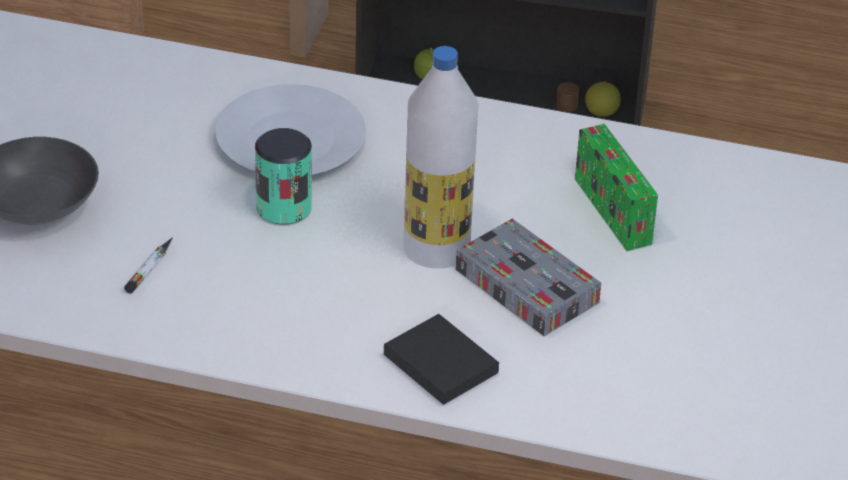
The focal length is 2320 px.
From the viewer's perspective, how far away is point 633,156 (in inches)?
125.41

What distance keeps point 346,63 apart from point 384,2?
0.491ft

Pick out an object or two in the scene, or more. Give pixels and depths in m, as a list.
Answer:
- bowl [44,179]: 3.102 m
- box [616,187]: 3.014 m

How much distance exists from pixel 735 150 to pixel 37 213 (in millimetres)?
956

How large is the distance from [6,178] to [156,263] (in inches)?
10.47

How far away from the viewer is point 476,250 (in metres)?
2.97

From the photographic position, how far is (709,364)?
2873 mm

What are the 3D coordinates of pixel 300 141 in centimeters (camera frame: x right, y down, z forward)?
(-16.1, -12.8, 301.1)

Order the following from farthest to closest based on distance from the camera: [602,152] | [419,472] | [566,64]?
1. [566,64]
2. [419,472]
3. [602,152]

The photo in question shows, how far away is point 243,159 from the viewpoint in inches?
123.27

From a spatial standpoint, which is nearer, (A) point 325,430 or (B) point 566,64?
(A) point 325,430

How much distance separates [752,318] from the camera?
9.647ft

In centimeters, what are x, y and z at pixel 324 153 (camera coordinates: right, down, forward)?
(-13.6, -11.8, 316.4)

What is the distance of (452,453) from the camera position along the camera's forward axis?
3659 millimetres

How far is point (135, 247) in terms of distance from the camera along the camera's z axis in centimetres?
300.9

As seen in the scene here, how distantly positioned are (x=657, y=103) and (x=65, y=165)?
157.8cm

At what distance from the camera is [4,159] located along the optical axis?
3.09 metres

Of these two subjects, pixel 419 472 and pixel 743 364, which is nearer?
pixel 743 364
